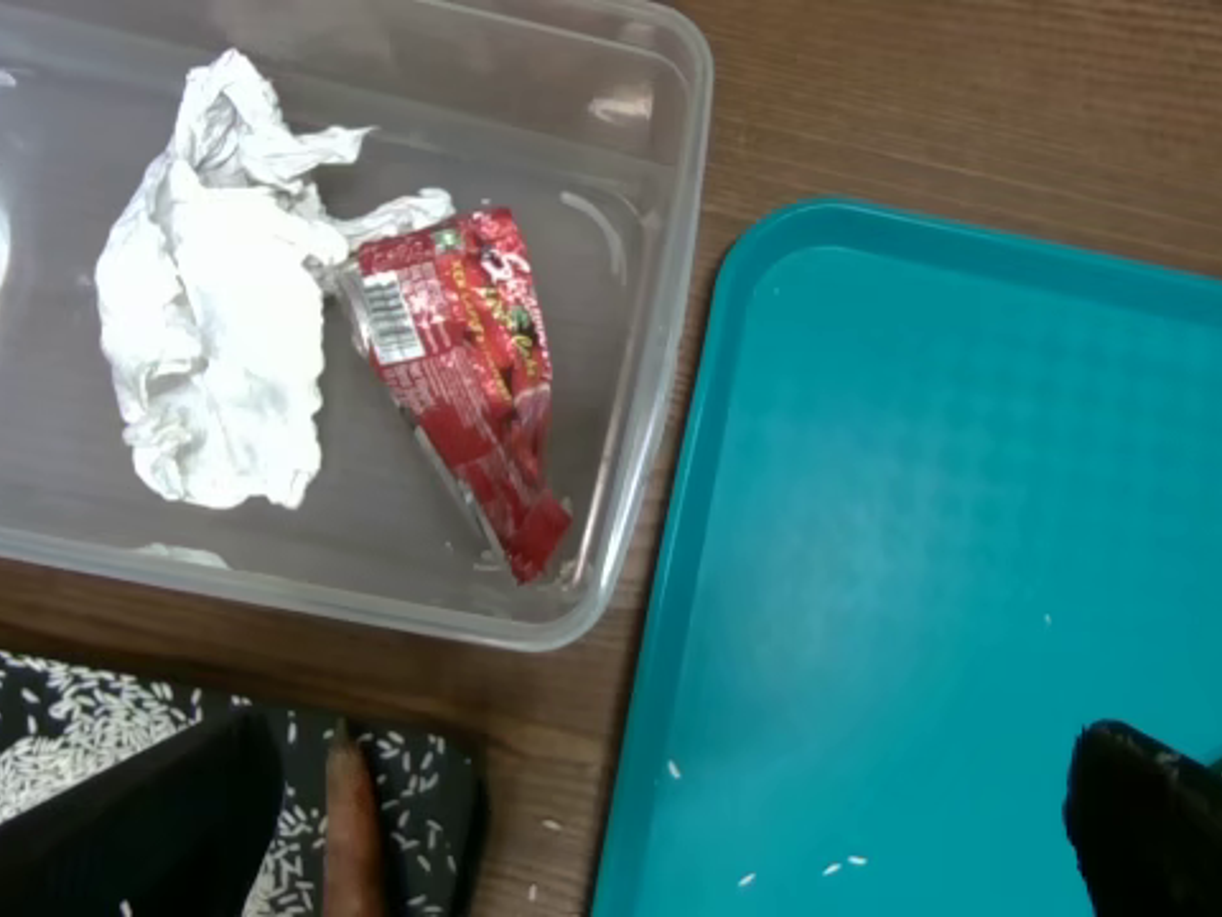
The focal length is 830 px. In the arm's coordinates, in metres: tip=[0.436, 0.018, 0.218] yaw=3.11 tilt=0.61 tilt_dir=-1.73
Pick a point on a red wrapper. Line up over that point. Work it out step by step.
Red wrapper: at (451, 322)
Where the gripper would land: (621, 637)
Offset right in the picture ≈ -0.065 m
Offset up in the picture ≈ 0.114 m
Picture right, in the arm's axes = (cos(yaw), sin(yaw)) = (cos(3.11), sin(3.11)) = (-1.000, 0.032)
Picture up, in the arm's axes = (-sin(yaw), cos(yaw)) = (-0.032, -1.000)
Move = offset right × picture right + offset up × picture up = -0.065 × (-1.000, 0.032) + 0.114 × (-0.032, -1.000) = (0.061, -0.116) m
Target = tip + move = (0.436, 0.018) + (0.061, -0.116) = (0.497, -0.098) m
Length of the move = √(0.061² + (-0.116)²) = 0.131 m
Lined up to begin with (within 0.02 m)? 0.131 ≥ 0.02, so no
